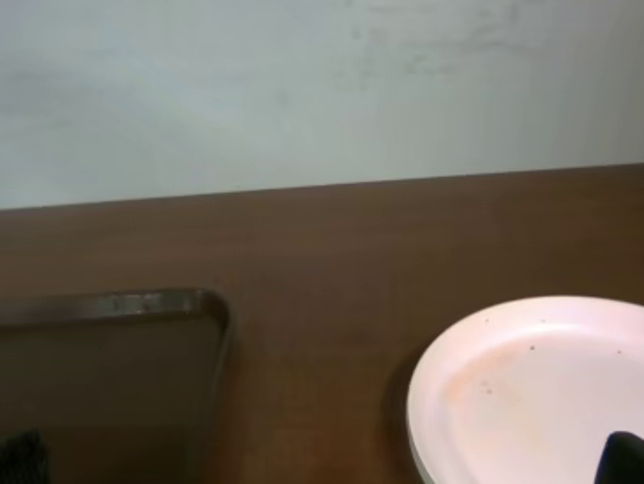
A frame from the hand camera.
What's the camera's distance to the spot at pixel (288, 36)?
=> ~0.552 m
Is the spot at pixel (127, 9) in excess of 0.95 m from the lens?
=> no
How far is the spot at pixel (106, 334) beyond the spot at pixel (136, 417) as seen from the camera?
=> ~0.077 m
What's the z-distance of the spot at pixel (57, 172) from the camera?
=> ~0.634 m
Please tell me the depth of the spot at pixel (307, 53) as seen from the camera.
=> ~0.559 m
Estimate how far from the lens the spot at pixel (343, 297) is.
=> ~0.434 m
